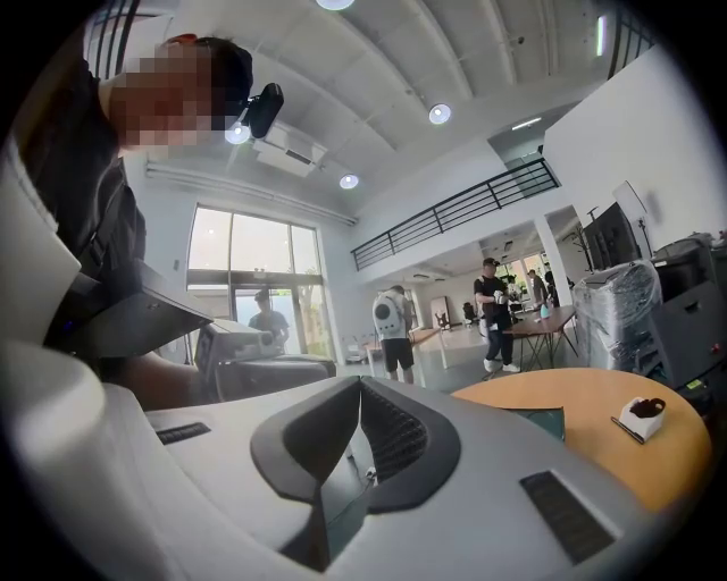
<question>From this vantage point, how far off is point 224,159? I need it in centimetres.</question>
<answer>312.9 cm.</answer>
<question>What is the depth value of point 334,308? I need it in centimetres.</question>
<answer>543.2 cm.</answer>
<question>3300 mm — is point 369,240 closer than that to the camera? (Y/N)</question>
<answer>N.</answer>
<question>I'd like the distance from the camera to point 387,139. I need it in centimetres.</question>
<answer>406.2 cm.</answer>
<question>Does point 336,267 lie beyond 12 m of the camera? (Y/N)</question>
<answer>N.</answer>
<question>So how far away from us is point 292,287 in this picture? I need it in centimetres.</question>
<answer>491.1 cm.</answer>
